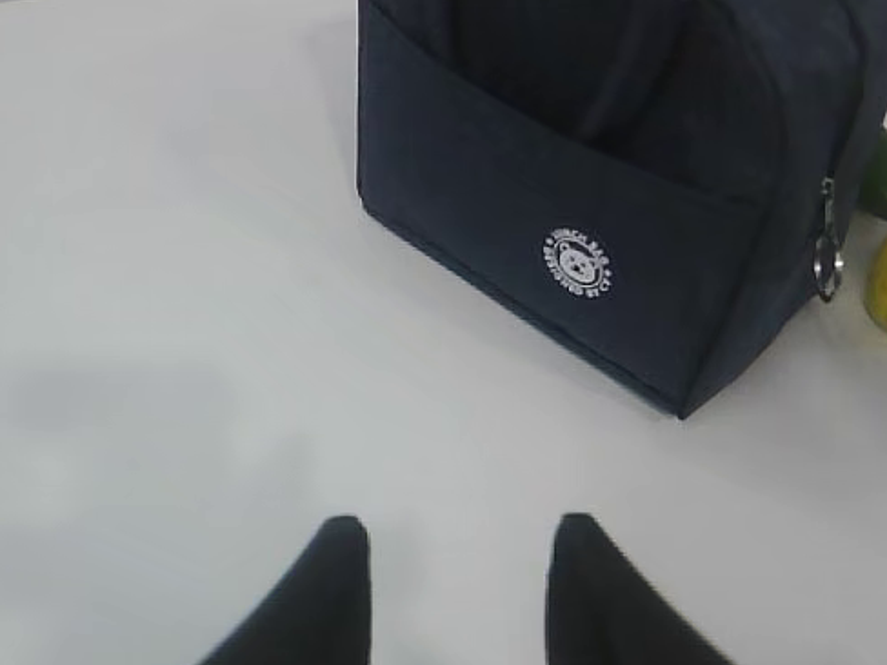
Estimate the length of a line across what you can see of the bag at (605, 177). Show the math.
Real span ≈ 23.8 cm
Edge pixels: (357, 177), (858, 177)
Span in pixels = 858 - 357 = 501 px
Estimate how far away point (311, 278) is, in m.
0.46
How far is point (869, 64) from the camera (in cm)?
31.1
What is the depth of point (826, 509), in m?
0.38
